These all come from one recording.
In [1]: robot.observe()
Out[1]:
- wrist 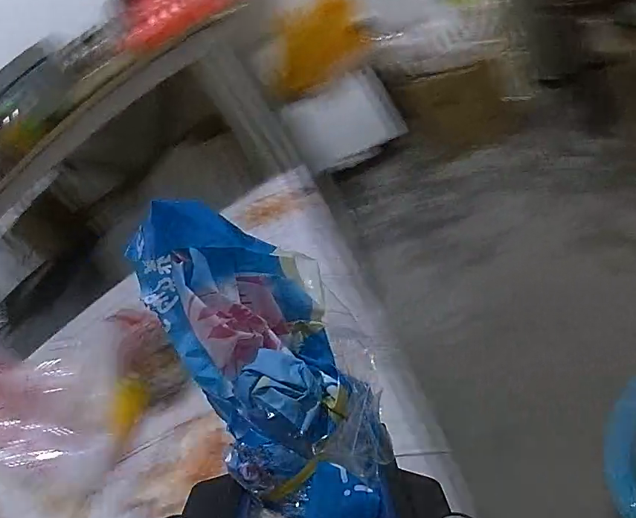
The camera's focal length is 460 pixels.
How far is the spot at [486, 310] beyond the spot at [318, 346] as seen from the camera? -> About 78.4cm.
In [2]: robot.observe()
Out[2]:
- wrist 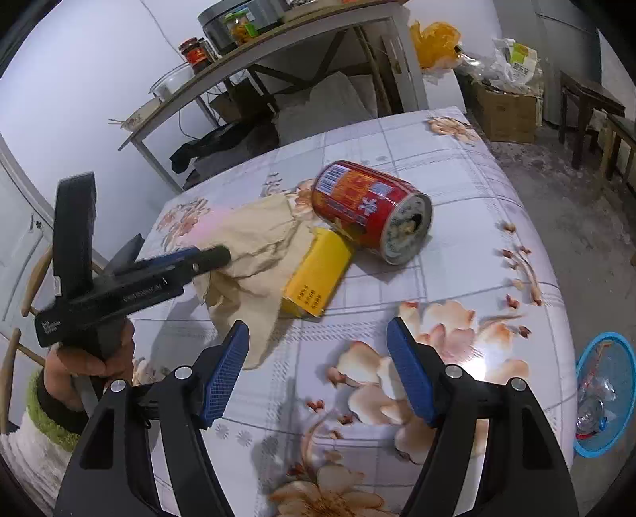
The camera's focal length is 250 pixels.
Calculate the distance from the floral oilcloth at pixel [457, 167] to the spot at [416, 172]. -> About 5.1cm.
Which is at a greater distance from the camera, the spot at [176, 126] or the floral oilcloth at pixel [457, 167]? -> The spot at [176, 126].
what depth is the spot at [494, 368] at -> About 11.5cm.
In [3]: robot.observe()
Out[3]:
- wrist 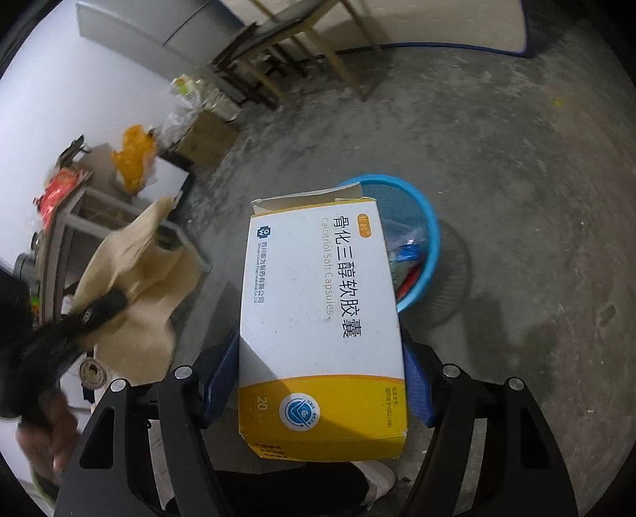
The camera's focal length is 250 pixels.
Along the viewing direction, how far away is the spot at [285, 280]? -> About 10.9cm.
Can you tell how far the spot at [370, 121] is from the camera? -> About 70.8cm.
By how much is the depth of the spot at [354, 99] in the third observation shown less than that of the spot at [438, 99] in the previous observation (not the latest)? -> 25.9cm.
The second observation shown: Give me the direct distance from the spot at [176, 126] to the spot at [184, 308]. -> About 141.1cm.
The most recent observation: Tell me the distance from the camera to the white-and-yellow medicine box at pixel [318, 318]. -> About 9.8cm.
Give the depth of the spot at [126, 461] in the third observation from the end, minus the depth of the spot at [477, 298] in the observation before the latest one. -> 16.9cm.
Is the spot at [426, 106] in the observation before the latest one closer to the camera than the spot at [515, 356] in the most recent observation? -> No.
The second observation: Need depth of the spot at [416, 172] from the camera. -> About 25.5cm.
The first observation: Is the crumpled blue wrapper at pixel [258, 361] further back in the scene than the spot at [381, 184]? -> No.
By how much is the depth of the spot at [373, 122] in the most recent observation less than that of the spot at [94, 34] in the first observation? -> 18.1cm.
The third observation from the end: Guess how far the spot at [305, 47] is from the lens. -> About 158.8cm.
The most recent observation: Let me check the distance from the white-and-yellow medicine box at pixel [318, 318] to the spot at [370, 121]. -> About 80.8cm.
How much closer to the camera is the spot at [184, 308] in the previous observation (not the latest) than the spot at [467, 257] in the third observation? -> 18.6cm.
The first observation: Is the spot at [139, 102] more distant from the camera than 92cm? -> Yes.
